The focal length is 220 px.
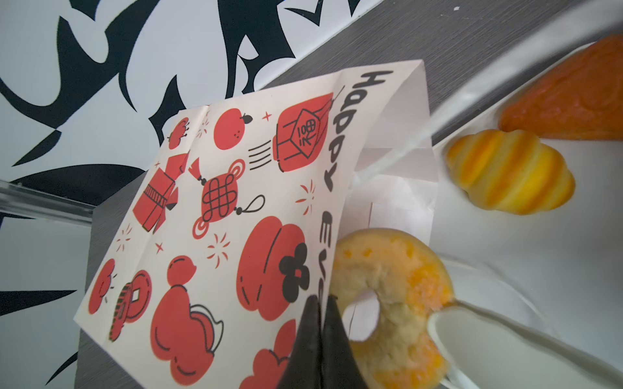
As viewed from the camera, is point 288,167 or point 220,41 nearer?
point 288,167

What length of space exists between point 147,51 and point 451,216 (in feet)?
1.491

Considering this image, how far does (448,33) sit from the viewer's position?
29.8cm

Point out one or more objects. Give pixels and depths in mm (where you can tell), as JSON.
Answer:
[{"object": "ring doughnut", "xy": [397, 266]}, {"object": "paper bag", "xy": [236, 219], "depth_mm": 155}]

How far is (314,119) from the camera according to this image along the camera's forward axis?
5.88 inches

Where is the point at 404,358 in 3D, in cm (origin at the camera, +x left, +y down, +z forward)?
(-4.2, 7.9, 10.6)

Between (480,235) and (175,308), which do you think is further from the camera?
(480,235)

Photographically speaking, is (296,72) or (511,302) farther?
(296,72)

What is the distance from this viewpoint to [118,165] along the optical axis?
428 millimetres

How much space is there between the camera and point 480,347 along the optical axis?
9.5 cm

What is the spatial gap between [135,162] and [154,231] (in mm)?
345

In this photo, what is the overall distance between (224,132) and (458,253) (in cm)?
23.8

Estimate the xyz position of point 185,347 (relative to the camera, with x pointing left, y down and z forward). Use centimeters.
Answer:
(8.5, 9.6, 13.8)

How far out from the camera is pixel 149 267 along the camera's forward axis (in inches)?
6.99

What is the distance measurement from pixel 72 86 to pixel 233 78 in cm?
22.4

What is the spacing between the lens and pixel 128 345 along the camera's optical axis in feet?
0.520

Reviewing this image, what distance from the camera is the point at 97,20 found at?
0.913 ft

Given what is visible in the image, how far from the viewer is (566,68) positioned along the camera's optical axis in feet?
0.647
